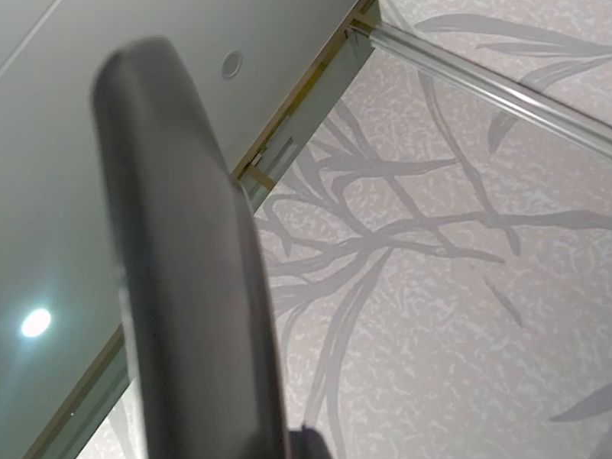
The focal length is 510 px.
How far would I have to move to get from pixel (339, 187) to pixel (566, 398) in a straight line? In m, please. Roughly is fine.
My estimate is 0.40m.
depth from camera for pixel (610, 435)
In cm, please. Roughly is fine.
Depth: 69cm.
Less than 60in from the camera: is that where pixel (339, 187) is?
yes
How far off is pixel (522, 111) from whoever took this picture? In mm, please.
Approximately 794mm.
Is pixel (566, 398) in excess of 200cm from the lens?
no
